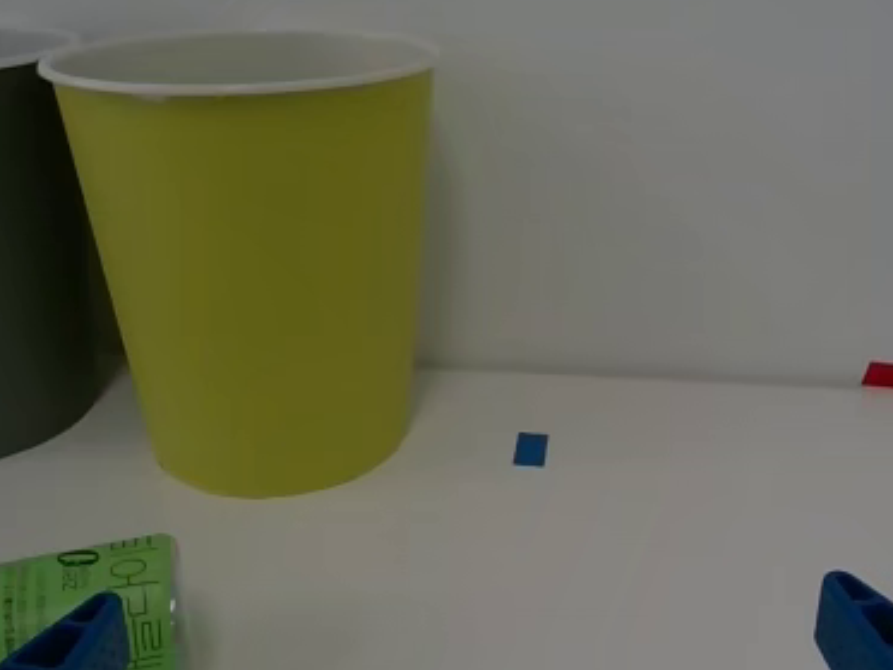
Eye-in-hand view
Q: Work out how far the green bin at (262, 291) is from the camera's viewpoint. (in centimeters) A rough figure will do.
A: 46 centimeters
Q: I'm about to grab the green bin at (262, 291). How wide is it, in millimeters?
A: 168 millimeters
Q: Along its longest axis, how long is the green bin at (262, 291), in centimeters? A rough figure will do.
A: 29 centimeters
